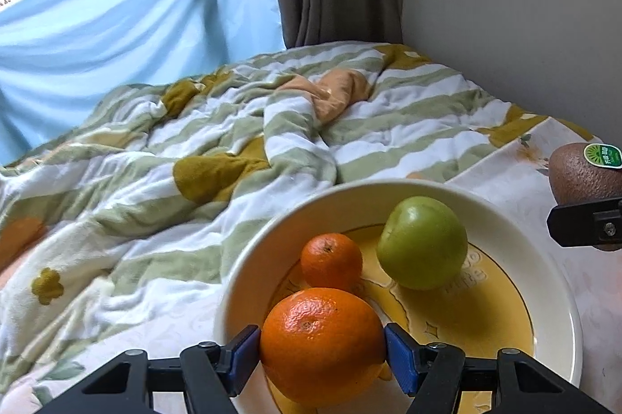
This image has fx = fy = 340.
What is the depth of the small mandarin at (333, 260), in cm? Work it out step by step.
Real size ≈ 3.4 cm
Opposite edges: (300, 255), (362, 266)
Apparent size = √((362 − 300)² + (266 − 255)²) = 63 px
Depth = focal length × real size ÷ apparent size = 340 × 3.4 ÷ 63 = 18.3 cm
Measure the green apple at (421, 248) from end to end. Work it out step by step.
Real size ≈ 5.1 cm
Opposite edges: (407, 288), (440, 201)
Apparent size = √((440 − 407)² + (288 − 201)²) = 93 px
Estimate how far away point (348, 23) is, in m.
1.042
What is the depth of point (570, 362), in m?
0.128
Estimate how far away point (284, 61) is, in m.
0.885
